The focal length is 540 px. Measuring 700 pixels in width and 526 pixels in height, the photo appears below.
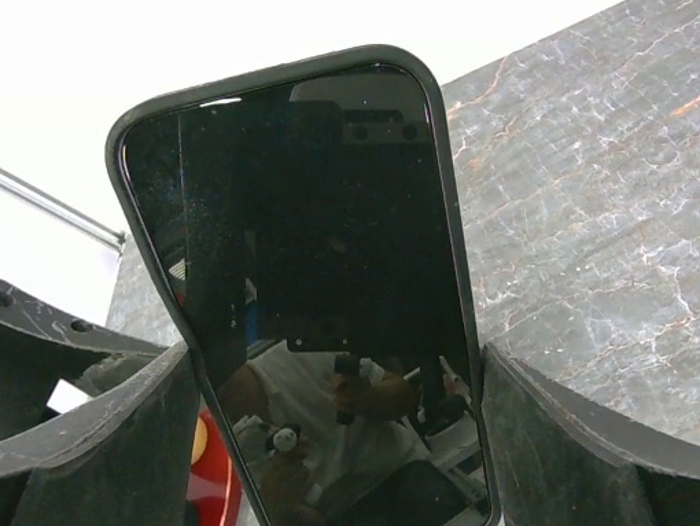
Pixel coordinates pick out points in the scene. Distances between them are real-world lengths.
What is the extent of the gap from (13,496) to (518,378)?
0.305 ft

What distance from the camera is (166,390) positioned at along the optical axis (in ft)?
0.372

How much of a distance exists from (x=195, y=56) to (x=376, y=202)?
0.635m

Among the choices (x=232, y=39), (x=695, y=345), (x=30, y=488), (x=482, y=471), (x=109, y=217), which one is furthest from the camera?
(x=109, y=217)

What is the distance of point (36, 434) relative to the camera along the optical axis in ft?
0.285

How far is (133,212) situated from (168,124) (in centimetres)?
2.2

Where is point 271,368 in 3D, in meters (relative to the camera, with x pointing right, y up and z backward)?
(-0.020, -0.027, -0.138)

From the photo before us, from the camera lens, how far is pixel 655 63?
0.506 meters

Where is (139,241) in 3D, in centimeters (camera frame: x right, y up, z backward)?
(-5.0, 0.5, -12.6)

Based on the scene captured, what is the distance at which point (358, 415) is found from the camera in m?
0.144

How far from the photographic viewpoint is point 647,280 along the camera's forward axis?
0.422 m

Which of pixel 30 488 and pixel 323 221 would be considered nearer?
pixel 30 488

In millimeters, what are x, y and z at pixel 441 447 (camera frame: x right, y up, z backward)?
(25, -51, -147)

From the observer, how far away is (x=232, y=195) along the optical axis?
121 millimetres

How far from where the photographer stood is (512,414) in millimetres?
115

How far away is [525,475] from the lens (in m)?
0.107

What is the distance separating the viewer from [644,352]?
0.400 metres

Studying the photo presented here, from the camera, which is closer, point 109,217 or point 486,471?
point 486,471

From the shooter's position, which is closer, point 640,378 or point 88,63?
point 640,378

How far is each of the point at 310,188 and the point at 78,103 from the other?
74.6 centimetres

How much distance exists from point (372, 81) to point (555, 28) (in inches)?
22.84

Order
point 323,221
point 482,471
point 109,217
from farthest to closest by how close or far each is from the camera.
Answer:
1. point 109,217
2. point 482,471
3. point 323,221

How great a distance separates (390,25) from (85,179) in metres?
0.553
